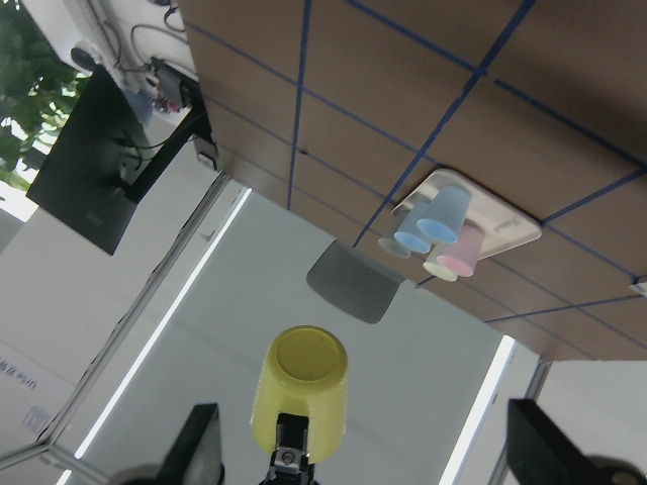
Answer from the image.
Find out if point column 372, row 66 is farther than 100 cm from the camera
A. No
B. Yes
A
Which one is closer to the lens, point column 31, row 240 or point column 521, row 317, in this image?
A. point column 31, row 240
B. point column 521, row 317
B
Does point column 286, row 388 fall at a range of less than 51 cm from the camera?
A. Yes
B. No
A
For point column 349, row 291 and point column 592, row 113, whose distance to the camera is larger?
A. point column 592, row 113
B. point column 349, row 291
B
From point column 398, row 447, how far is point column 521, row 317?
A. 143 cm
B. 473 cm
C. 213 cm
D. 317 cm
A
